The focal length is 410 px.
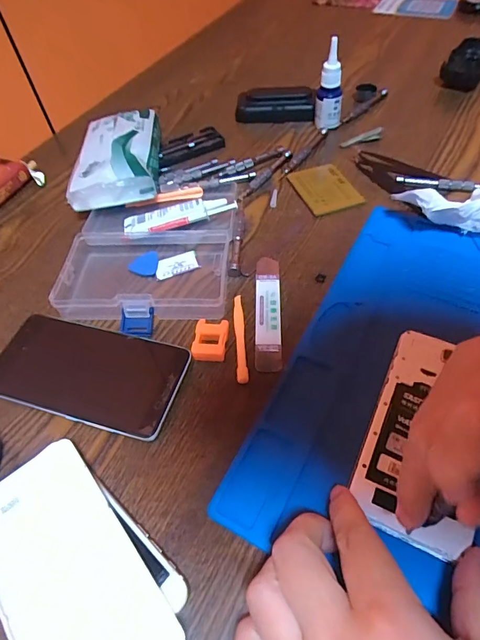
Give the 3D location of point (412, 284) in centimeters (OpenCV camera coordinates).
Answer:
(14.6, -3.0, 35.1)

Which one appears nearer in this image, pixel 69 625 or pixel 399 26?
pixel 69 625

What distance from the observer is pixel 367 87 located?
1.769 feet

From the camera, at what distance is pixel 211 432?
0.287 m

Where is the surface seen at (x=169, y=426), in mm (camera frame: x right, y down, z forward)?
(-50, 75, 293)

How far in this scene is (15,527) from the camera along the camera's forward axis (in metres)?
0.251

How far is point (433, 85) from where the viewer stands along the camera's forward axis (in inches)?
21.81

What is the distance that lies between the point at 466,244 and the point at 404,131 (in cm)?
19.8

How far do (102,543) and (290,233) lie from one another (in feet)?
0.985

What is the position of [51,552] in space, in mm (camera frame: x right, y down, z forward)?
(-110, 136, 242)

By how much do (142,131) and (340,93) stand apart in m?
0.236

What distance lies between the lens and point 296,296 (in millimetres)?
357

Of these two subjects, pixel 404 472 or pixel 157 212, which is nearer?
pixel 404 472

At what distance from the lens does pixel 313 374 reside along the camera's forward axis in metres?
0.309

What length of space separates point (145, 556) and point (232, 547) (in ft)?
0.163

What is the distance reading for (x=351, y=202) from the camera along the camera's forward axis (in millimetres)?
420

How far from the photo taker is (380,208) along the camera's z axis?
0.408 m

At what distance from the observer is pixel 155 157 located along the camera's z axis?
0.468 meters

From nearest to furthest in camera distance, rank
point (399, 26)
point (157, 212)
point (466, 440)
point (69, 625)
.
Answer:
1. point (466, 440)
2. point (69, 625)
3. point (157, 212)
4. point (399, 26)

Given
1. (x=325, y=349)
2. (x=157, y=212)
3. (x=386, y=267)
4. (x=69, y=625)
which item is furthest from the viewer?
(x=157, y=212)

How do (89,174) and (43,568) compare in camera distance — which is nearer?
(43,568)

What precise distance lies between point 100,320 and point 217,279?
0.353 ft

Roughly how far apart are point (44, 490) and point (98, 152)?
13.77 inches
